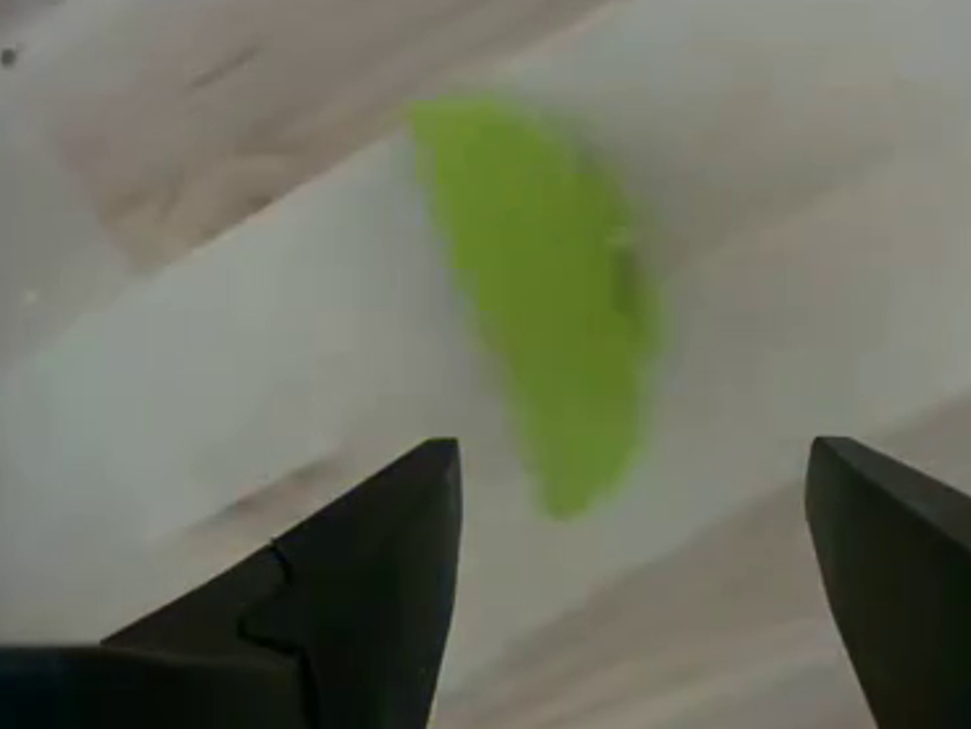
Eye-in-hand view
> Tell me the distance between the camera and the blurred lime-green plastic brick. A rough figure will do.
148 mm
> Which side of the fingers is the blurred lime-green plastic brick on, and how far over? A rough figure will do.
15 mm to the left
